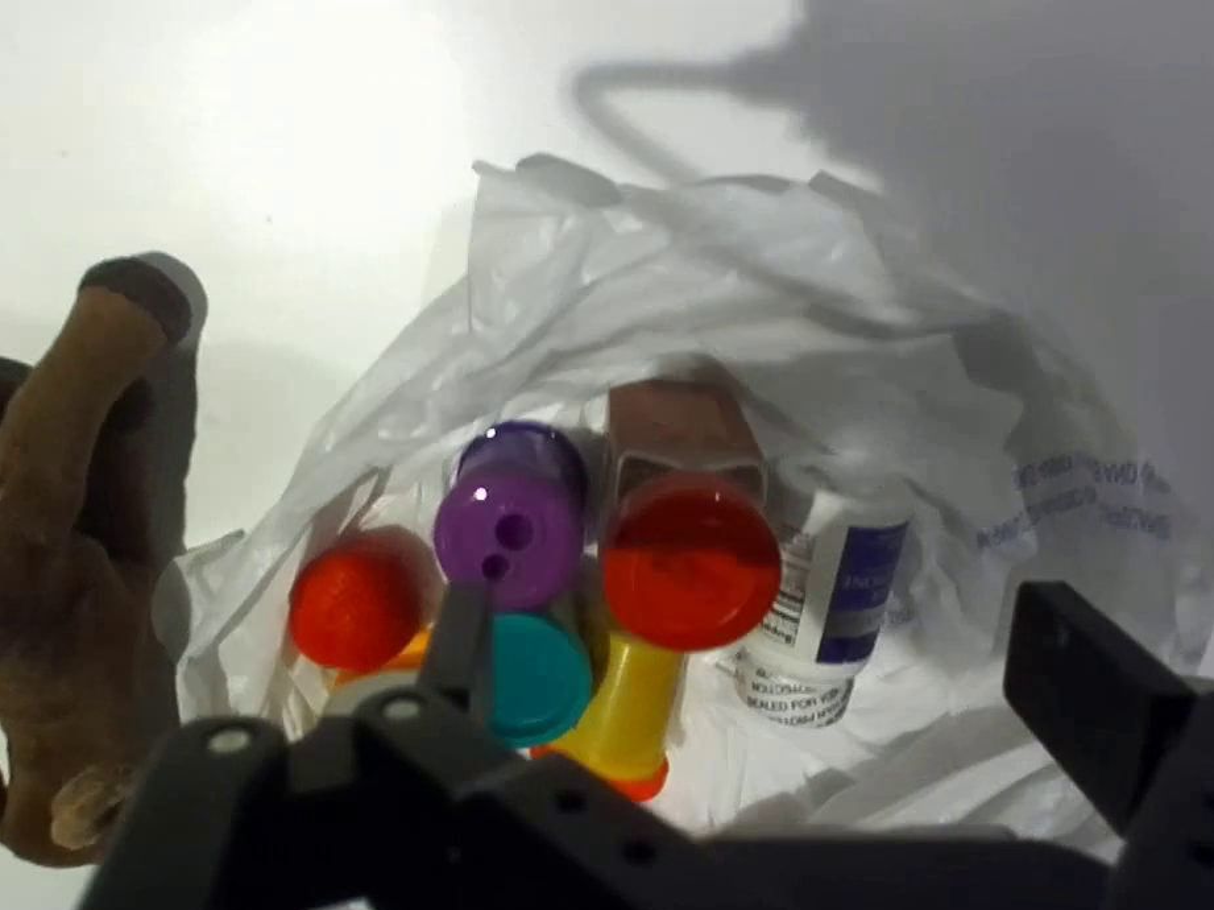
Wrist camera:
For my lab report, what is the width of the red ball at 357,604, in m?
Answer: 0.047
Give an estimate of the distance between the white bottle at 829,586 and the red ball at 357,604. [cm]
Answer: 15.1
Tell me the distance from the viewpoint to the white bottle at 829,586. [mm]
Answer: 301
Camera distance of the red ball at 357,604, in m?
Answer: 0.317
